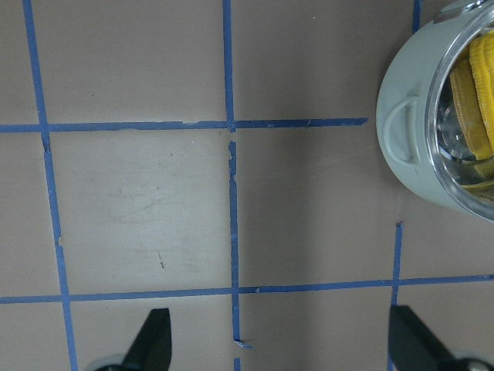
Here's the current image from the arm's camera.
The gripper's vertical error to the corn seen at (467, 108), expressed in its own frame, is 12 centimetres up.
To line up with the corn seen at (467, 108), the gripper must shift right.
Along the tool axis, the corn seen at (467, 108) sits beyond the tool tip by 30 centimetres.
